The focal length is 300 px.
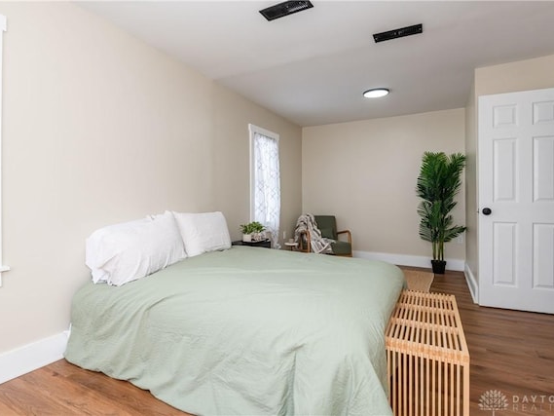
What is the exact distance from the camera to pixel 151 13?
220 centimetres

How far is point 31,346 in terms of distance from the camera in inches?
73.6

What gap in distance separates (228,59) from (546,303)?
374cm

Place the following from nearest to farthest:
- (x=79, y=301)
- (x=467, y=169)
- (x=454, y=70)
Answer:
(x=79, y=301) < (x=454, y=70) < (x=467, y=169)

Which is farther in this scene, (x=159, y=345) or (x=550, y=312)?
(x=550, y=312)

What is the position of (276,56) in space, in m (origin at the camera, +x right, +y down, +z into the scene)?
(-0.01, -1.42, 2.85)

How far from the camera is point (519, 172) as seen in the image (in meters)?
2.90

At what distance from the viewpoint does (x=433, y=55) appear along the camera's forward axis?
2851mm

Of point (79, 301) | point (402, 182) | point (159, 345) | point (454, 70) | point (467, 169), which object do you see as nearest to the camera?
point (159, 345)

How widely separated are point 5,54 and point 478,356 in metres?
3.50

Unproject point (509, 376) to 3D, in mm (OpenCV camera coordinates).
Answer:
(1383, 1001, 1815)

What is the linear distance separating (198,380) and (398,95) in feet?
12.8

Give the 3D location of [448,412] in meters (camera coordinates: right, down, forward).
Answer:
(0.84, 1.00, 1.49)

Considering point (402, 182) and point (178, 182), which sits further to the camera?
point (402, 182)

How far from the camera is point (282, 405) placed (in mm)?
1279

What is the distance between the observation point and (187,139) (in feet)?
10.0

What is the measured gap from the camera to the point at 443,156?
4407 millimetres

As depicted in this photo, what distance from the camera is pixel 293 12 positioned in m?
2.16

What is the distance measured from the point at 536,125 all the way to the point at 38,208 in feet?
13.4

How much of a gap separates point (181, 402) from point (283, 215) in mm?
3615

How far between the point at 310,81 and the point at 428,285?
2.79 m

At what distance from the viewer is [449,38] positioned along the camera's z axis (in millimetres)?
2552
